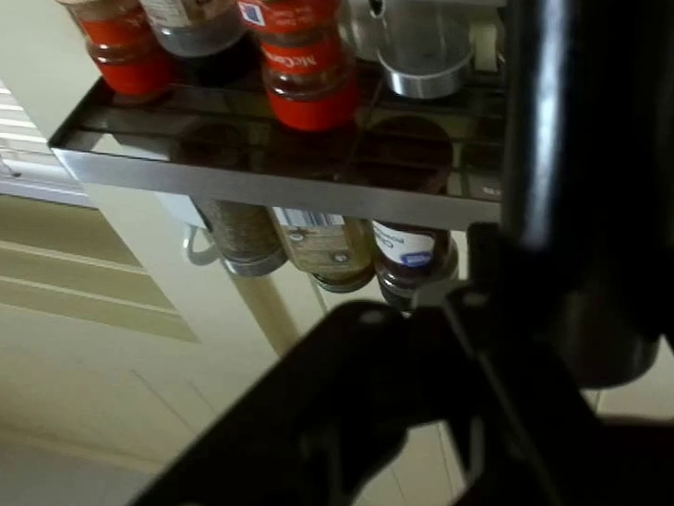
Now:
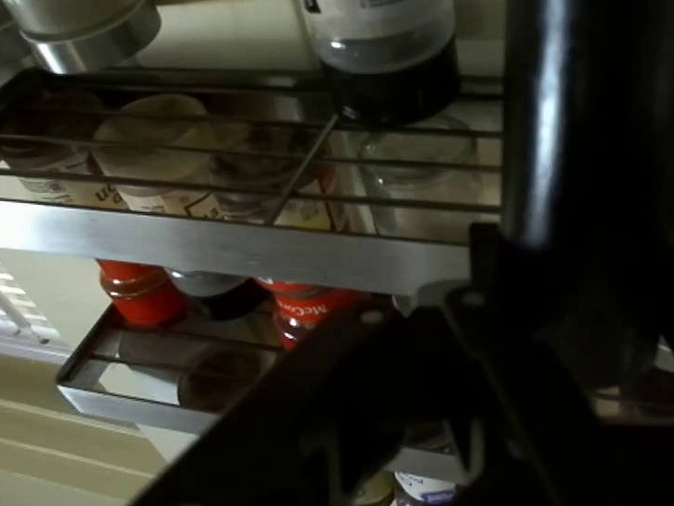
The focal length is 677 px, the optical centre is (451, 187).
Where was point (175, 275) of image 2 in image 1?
[164, 33]
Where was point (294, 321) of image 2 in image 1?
[284, 76]
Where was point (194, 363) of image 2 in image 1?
[184, 132]
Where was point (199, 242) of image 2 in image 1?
out of view
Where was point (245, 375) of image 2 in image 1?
[235, 141]
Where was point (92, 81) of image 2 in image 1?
out of view
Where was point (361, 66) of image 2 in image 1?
out of view
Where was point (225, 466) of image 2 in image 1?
on the gripper
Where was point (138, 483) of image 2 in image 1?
[118, 309]
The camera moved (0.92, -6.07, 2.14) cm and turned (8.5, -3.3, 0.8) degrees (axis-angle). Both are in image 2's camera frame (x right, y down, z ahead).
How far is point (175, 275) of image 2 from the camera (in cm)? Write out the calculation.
Same point in image 1: (164, 33)
Lens distortion: small
With the camera's turn undone = (164, 33) rotated by (-8.5, 3.3, -0.8) degrees = (213, 142)
Parallax in y = 142 - 275 = -133 px
Pixels from centre = 142 - 187 = -45 px
Depth = (focal length · move down - pixels from centre · move ahead) / parallax = (677 · (-6.07) - (-45) · 2.14) / (-133) = (-4109.39 - (-96.3)) / (-133) = -4013.09 / (-133) = 30.2 cm
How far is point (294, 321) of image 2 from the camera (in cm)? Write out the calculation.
Same point in image 1: (284, 76)
Lens distortion: small
With the camera's turn undone = (284, 76) rotated by (-8.5, 3.3, -0.8) degrees = (326, 180)
Parallax in y = 180 - 321 = -141 px
Pixels from centre = 180 - 187 = -7 px
Depth = (focal length · move down - pixels from centre · move ahead) / parallax = (677 · (-6.07) - (-7) · 2.14) / (-141) = (-4109.39 - (-14.98)) / (-141) = -4094.41 / (-141) = 29.0 cm
